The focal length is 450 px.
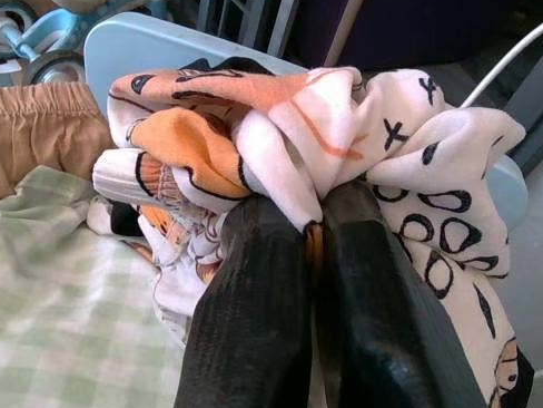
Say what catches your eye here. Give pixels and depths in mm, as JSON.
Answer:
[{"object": "white-and-orange printed garment", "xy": [357, 135], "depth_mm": 87}]

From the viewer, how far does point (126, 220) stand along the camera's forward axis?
0.957 feet

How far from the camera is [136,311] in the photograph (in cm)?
24.5

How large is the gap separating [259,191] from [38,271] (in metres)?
0.23

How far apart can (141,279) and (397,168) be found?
0.20 m

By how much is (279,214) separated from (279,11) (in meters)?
1.22

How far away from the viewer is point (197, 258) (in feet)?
0.40

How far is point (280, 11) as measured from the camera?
1185 millimetres

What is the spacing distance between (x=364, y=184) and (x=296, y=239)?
27 millimetres

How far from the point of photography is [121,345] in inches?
9.22

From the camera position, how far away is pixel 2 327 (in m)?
0.23

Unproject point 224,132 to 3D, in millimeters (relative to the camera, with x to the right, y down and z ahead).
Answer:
(-9, -14, 89)

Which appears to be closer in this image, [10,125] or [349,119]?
[349,119]

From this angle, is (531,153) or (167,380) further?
(531,153)

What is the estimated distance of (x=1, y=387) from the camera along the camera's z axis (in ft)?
0.68

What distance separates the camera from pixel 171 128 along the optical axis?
3.26 inches

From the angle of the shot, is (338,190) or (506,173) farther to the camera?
(506,173)

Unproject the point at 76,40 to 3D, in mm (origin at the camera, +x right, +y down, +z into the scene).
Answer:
(-492, -410, 1107)
